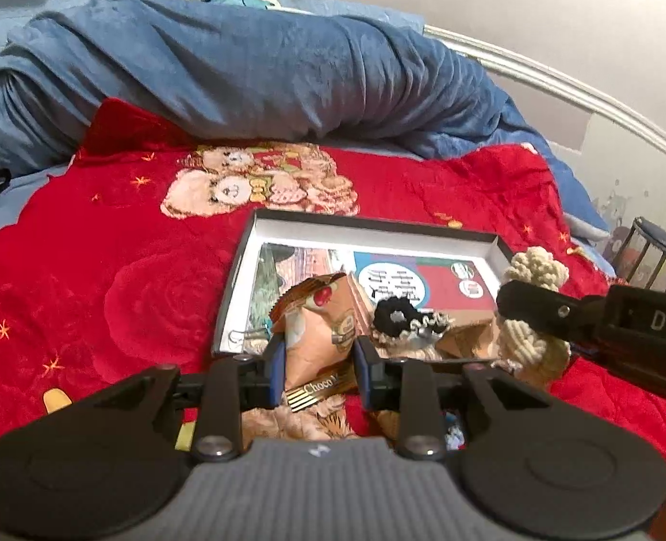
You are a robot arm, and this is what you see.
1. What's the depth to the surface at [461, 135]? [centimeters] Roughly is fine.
The surface at [461, 135] sits about 79 centimeters away.
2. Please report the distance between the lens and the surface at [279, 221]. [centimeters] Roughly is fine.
Maybe 42 centimeters.
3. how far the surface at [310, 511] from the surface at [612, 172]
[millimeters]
roughly 1661 millimeters
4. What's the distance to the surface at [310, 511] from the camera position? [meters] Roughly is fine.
Looks like 0.05 meters.
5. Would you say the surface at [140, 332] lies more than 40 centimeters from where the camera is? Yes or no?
no
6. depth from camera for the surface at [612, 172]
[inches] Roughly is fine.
Somewhere near 44 inches.
